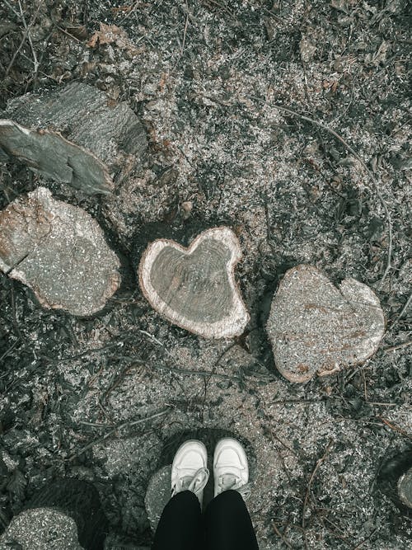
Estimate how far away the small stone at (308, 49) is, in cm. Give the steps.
Edges: (305, 36), (305, 62)
Physical size ~ 13.6 cm
Size in the image = 62 - 36 = 26 px
Focal length ~ 420 px
Distance = focal length * physical size / size in the image = 420 * 13.6 / 26 = 219.7 cm
